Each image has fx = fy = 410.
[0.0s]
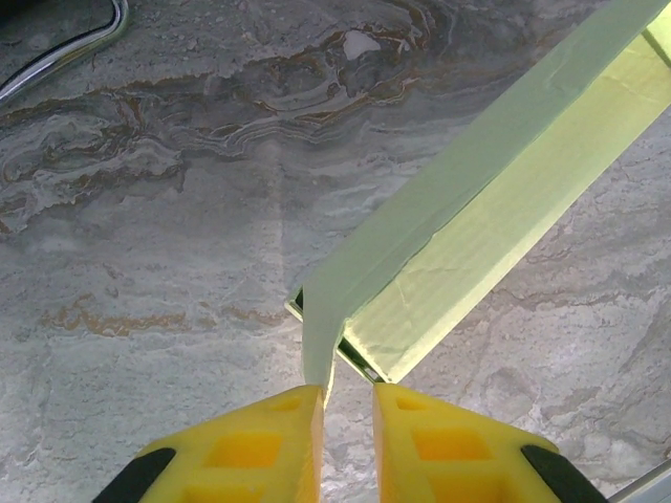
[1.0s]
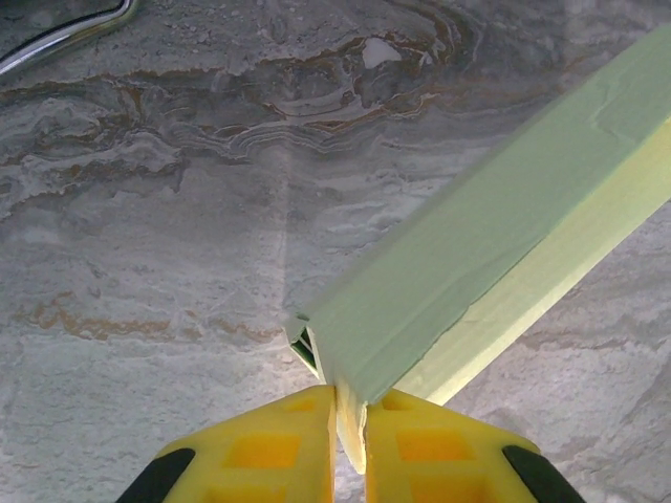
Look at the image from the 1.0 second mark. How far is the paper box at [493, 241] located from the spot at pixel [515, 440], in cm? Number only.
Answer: 5.3
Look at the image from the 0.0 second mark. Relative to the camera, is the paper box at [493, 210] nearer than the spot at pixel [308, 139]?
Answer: Yes.
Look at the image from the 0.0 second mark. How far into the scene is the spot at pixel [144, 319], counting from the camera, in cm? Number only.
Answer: 21.2
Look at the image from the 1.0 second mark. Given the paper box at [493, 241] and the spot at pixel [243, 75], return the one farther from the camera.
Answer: spot at pixel [243, 75]
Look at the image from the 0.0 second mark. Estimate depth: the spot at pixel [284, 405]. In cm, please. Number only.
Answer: 7.9
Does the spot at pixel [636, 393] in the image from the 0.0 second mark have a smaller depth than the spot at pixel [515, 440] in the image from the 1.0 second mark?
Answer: No.
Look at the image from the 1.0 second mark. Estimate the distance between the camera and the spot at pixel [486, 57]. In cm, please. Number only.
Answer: 23.9
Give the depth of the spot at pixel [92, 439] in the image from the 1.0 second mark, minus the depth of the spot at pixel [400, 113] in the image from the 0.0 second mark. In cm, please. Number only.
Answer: -4.9
